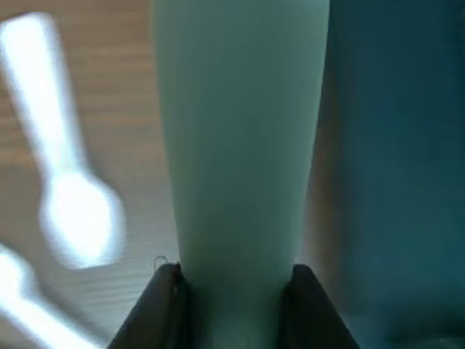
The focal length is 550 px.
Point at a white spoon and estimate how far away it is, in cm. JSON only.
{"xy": [82, 219], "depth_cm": 34.2}
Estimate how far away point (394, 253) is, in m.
0.353
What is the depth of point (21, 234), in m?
0.343
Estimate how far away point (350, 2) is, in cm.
35.6
